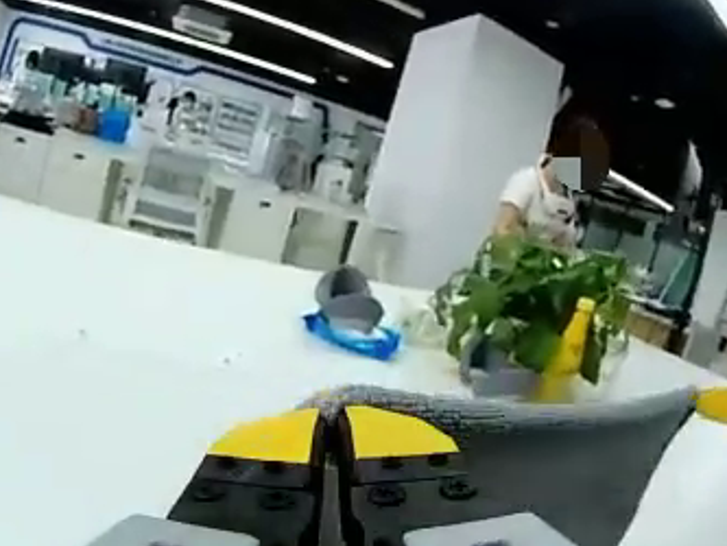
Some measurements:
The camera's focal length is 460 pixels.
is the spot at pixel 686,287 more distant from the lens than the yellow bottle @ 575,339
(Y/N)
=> Y
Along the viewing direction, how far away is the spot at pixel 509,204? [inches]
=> 67.2 inches
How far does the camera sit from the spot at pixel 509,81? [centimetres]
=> 343.6 centimetres
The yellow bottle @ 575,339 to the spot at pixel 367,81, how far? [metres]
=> 5.147 metres
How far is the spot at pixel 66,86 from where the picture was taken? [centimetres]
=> 426.5 centimetres
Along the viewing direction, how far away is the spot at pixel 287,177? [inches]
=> 143.6 inches
